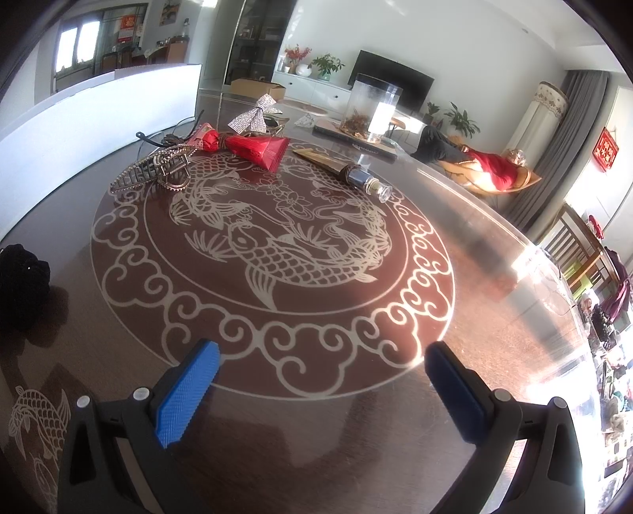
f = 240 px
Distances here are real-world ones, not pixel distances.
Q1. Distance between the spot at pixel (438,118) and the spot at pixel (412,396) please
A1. 289.1 cm

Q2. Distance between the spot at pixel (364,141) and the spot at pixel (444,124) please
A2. 253.9 cm

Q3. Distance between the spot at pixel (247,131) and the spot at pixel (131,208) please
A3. 15.8 cm

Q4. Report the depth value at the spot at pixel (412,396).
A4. 12.7 cm

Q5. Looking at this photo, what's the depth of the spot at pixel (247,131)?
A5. 24.0 cm

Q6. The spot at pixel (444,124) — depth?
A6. 207.0 cm

